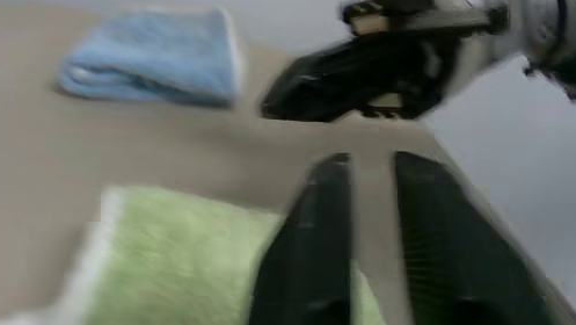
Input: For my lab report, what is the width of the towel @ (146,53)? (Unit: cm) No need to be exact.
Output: 14 cm wide.
